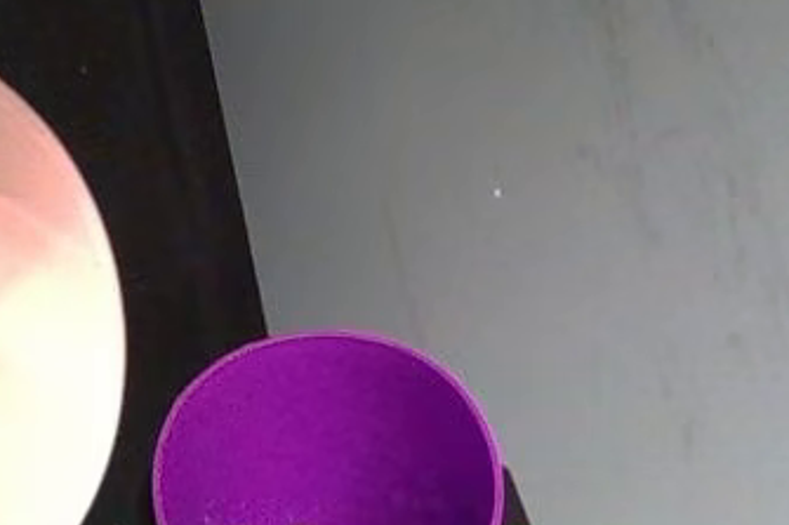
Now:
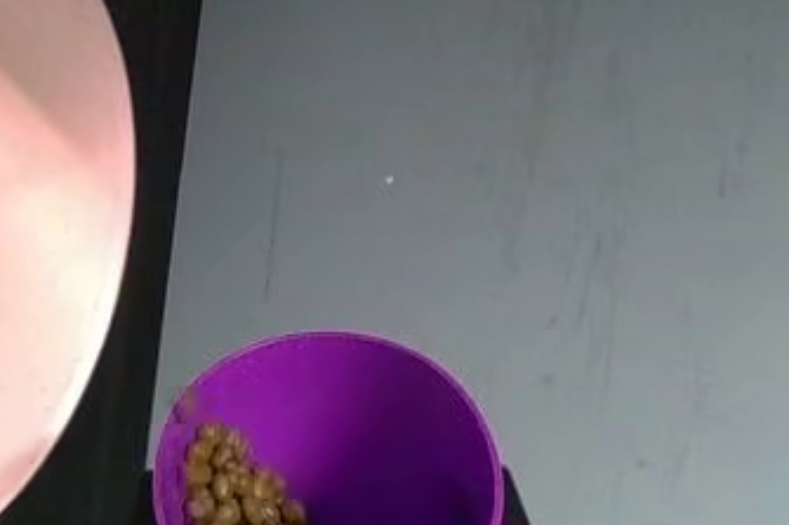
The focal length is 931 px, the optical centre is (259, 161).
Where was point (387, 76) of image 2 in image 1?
[457, 94]
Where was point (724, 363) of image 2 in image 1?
out of view
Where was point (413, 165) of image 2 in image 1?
[514, 170]
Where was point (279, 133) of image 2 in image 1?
[375, 185]
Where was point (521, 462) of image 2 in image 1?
[741, 437]
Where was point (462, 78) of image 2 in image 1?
[530, 69]
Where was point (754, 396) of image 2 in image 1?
out of view
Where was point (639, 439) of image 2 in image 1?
out of view
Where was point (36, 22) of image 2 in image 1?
out of view
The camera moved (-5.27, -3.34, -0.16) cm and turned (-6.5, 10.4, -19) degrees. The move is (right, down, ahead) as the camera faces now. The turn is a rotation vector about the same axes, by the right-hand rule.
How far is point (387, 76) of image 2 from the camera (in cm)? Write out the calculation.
Same point in image 1: (457, 94)
Lens distortion: small
Corrected for the turn = (457, 94) rotated by (6.5, -10.4, 19) degrees = (317, 31)
Disparity in x = 317 - 387 = -70 px
Pixels from centre = 317 - 259 = 58 px
Depth = (focal length * move right - pixels from centre * move ahead) / disparity = (931 * (-5.27) - 58 * (-0.16)) / (-70) = (-4906.37 - (-9.28)) / (-70) = -4897.09 / (-70) = 70.0 cm
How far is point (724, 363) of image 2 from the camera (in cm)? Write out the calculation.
Same point in image 1: out of view, so can't triangulate
Depth by eye ~ 63.9 cm
